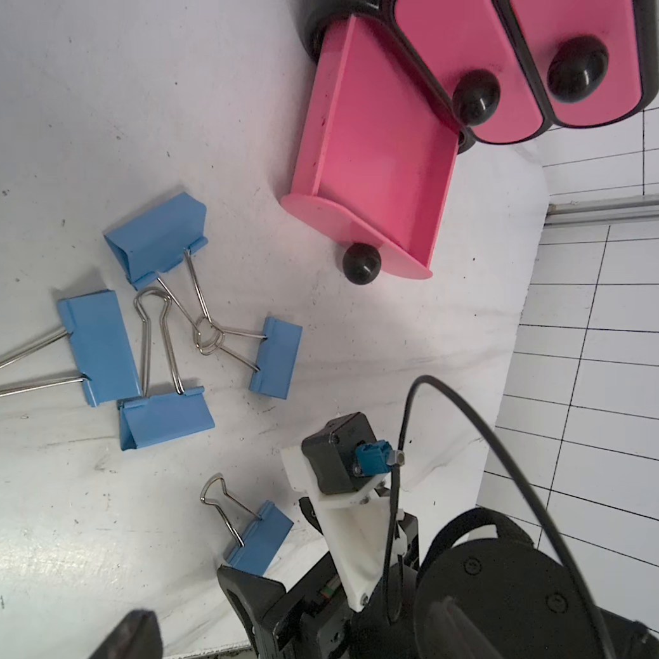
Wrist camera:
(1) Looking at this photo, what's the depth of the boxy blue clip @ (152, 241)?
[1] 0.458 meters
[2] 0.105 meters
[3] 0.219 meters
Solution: 3
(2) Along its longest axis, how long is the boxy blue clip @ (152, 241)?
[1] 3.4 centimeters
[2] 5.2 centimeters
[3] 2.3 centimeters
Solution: 2
